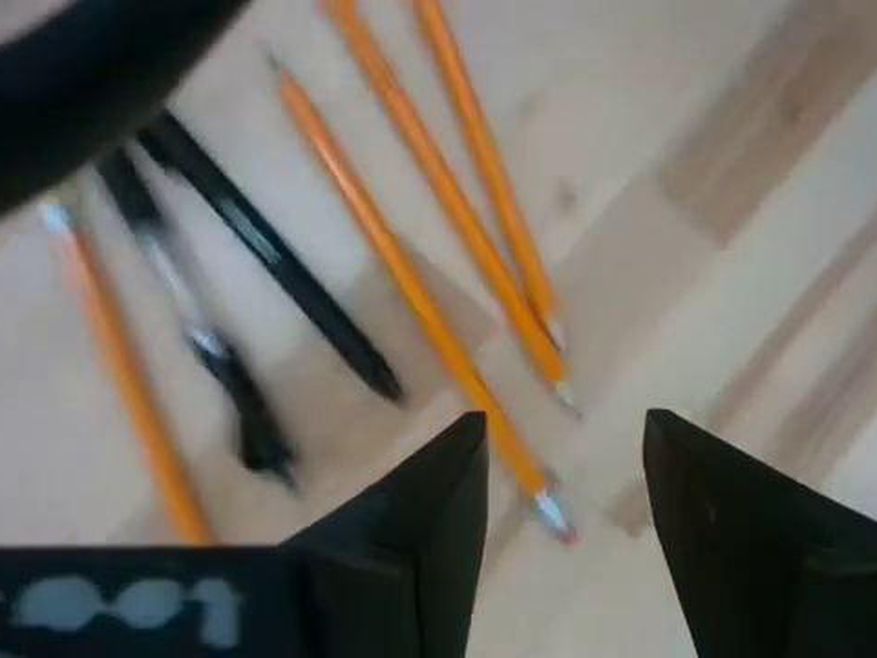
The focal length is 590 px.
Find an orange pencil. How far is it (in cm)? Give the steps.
Position in the image: (512, 450)
Opposite edges: (278, 71), (568, 540)
Size in the image = √((568 − 278)² + (540 − 71)²) = 551 px
Actual size ≈ 18.4 cm
Depth = focal length × actual size ÷ size in the image = 590 × 18.4 ÷ 551 = 19.7 cm
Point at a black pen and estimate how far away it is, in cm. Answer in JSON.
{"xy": [172, 147], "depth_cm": 18.0}
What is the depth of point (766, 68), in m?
0.22
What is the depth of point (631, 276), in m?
0.21
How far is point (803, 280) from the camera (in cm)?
21.9
